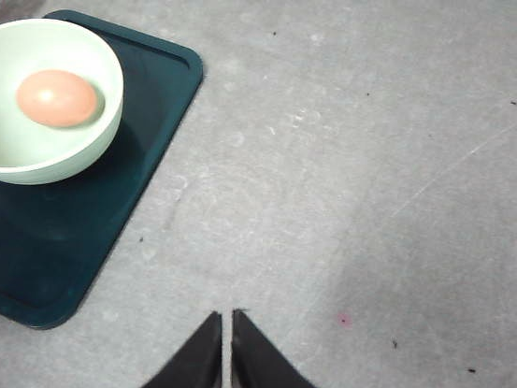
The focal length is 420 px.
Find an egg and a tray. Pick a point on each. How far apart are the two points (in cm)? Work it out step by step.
Egg: at (52, 97), depth ~ 31.7 cm
Tray: at (19, 250), depth ~ 31.1 cm
Gap in the image plane ~ 11.6 cm
Depth gap = 31.7 - 31.1 = 0.6 cm
Distance = sqrt(gap in the image plane**2 + depth gap**2) = sqrt(11.6**2 + 0.6**2) = 11.6 cm
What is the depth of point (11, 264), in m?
0.306
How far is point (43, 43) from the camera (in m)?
0.334
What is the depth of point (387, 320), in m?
0.302
